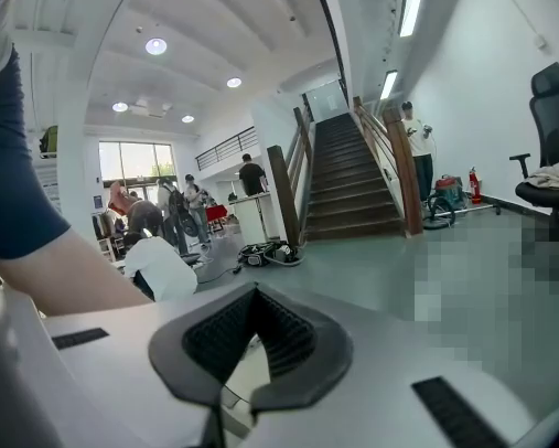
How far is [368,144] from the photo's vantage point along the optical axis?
9.571 feet

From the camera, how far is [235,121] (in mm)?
6195

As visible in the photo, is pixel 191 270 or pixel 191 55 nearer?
pixel 191 270

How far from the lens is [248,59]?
4.352 metres

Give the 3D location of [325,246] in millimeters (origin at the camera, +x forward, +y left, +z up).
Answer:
(1939, -540, -267)

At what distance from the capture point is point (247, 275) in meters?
1.632

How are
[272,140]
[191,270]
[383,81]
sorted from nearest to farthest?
[191,270], [272,140], [383,81]

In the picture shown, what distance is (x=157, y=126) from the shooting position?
531.4 centimetres

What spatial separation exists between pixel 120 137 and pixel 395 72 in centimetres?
899.4

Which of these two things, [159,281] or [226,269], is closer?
[159,281]

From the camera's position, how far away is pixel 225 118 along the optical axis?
632.7 centimetres

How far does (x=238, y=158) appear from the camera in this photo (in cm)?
658.6

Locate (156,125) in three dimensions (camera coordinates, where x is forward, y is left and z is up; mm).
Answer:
(5250, 5268, 4147)

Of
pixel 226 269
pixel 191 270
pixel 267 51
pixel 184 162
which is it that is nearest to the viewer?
pixel 191 270

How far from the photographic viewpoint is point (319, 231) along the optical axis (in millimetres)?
2128

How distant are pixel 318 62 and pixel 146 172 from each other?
326.66 inches

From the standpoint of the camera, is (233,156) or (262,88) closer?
(262,88)

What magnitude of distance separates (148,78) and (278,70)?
474.8 centimetres

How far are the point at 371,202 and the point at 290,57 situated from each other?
623.9cm

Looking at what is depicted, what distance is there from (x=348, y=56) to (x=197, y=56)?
5.006 meters

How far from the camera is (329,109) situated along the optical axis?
20.281ft

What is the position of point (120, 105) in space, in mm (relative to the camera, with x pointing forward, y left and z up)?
(3287, 5323, 3881)

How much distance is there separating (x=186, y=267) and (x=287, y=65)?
7.131 m
